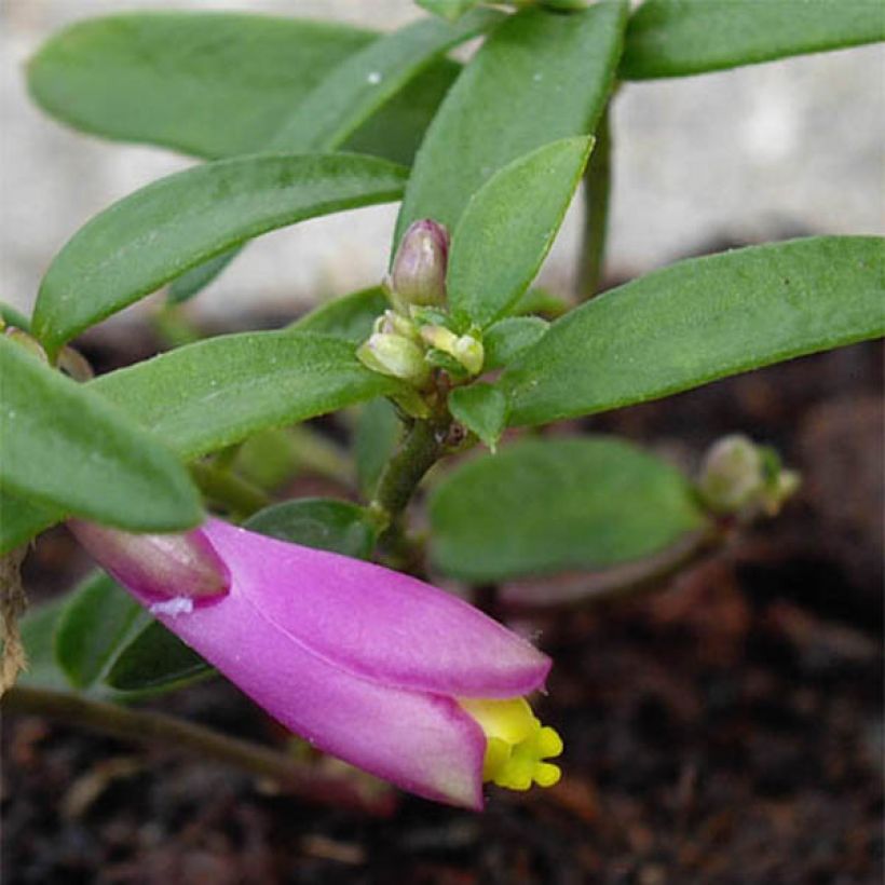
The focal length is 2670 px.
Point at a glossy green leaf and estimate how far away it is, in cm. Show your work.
Pixel: (213, 80)
Opposite edges: (28, 70), (443, 93)
Span in pixels = √((443 - 28)² + (93 - 70)²) = 416 px
Real span ≈ 1.5 cm
Depth = focal length × real span / span in pixels = 2670 × 1.5 / 416 = 9.6 cm
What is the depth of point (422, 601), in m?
0.07
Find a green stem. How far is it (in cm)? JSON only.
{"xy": [595, 213], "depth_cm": 9.4}
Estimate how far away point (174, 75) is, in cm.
9.6
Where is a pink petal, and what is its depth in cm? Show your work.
Pixel: (337, 702)
Opposite edges: (136, 595), (479, 783)
Span in pixels = √((479 - 136)² + (783 - 595)²) = 391 px
Real span ≈ 1.0 cm
Depth = focal length × real span / span in pixels = 2670 × 1.0 / 391 = 6.8 cm
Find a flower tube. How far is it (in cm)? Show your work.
Pixel: (351, 657)
Opposite edges: (70, 523), (558, 770)
Span in pixels = √((558 - 70)² + (770 - 523)²) = 547 px
Real span ≈ 1.4 cm
Depth = focal length × real span / span in pixels = 2670 × 1.4 / 547 = 6.8 cm
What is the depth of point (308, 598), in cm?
7.0
